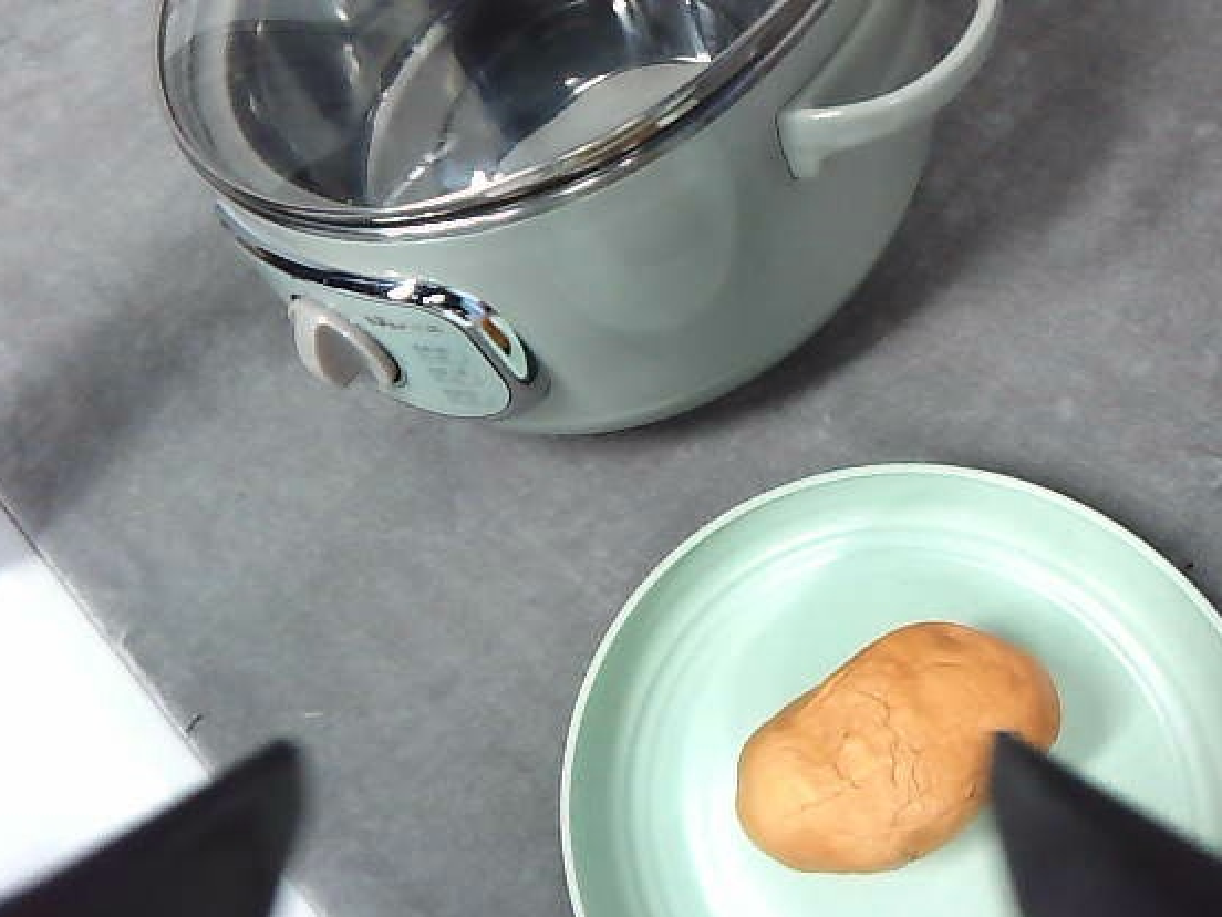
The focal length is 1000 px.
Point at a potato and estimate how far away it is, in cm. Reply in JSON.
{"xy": [862, 776], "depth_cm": 25.8}
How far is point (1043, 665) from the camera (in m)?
0.302
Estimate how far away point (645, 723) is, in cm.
32.5
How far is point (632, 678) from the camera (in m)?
0.326
